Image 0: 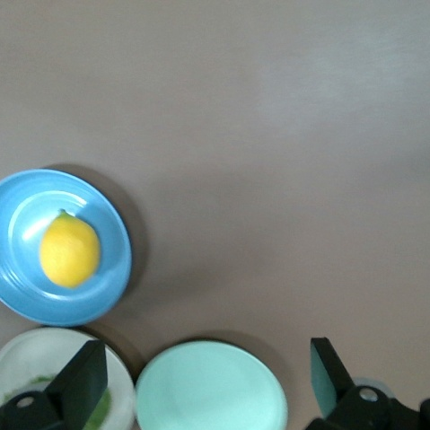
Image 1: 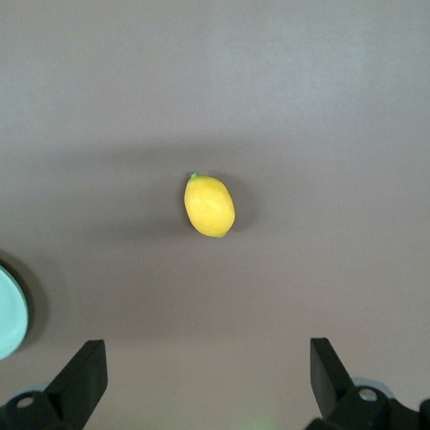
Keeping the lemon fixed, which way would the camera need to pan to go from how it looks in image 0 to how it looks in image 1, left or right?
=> Left.
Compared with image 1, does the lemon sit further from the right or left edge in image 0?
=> Right.
